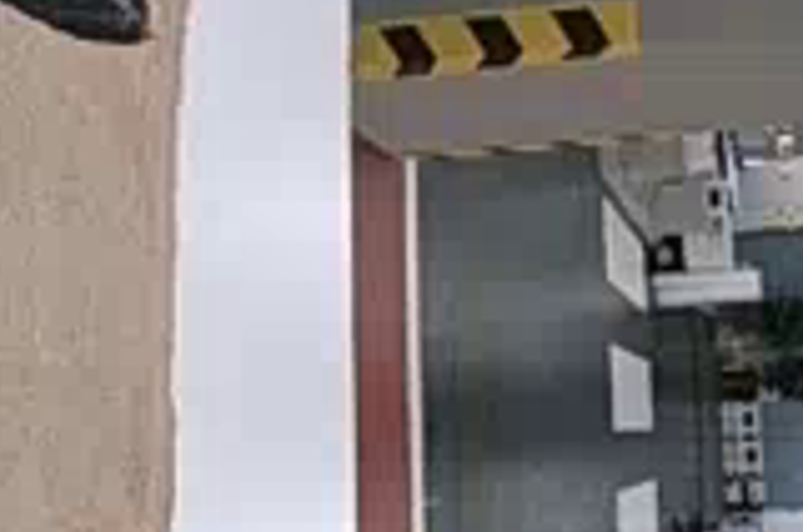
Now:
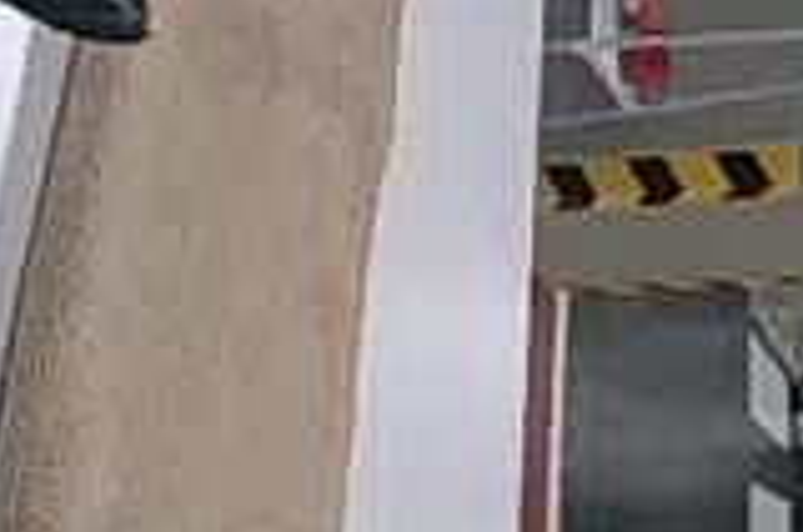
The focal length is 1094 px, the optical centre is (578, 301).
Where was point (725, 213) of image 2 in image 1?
[564, 74]
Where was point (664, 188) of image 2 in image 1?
[504, 49]
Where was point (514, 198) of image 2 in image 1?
[325, 41]
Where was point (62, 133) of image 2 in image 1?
out of view
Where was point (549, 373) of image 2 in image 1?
[401, 244]
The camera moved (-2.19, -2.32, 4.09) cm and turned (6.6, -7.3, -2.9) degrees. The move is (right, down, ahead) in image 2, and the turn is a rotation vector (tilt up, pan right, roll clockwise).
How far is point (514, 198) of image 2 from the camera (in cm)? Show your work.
Match in image 1: (325, 41)
Lens distortion: small
Without the rotation = (325, 41) rotated by (-6.6, 7.3, 2.9) degrees = (482, 167)
Parallax in x = 482 - 514 = -32 px
Pixels from centre = 482 - 578 = -96 px
Depth = (focal length * move right - pixels from centre * move ahead) / parallax = (1094 * (-2.19) - (-96) * 4.09) / (-32) = (-2395.86 - (-392.64)) / (-32) = -2003.22 / (-32) = 62.6 cm
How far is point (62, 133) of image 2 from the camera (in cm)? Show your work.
Match in image 1: out of view, so can't triangulate
Estimated depth ~ 29.5 cm
